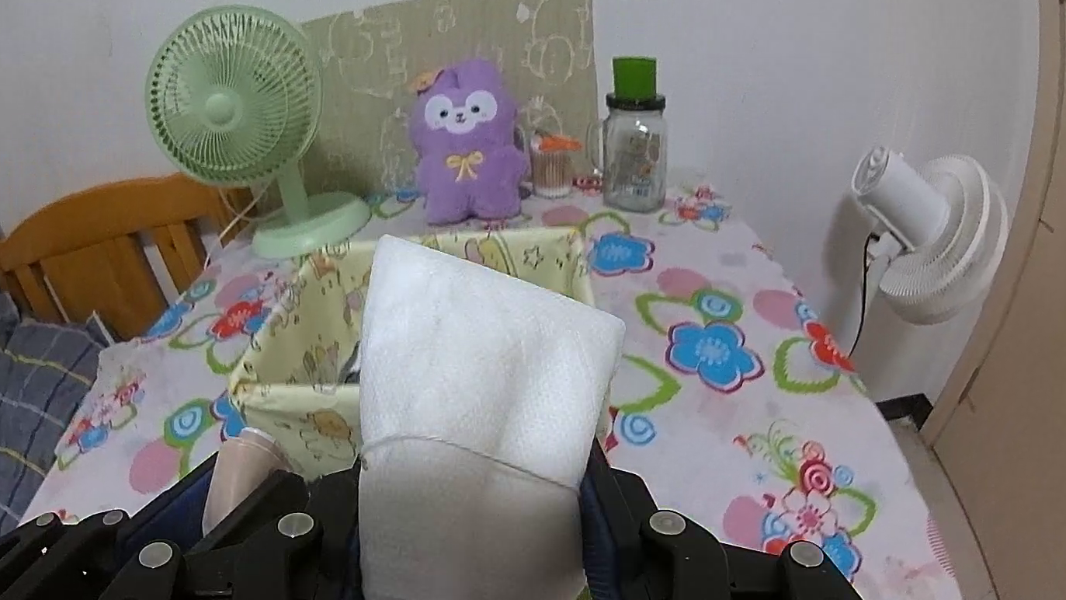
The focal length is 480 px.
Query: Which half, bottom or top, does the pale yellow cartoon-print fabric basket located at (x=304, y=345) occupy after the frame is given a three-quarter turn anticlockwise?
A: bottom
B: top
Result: B
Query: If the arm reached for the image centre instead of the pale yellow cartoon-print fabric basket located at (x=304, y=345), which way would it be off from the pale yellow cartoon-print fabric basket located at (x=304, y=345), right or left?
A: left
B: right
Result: B
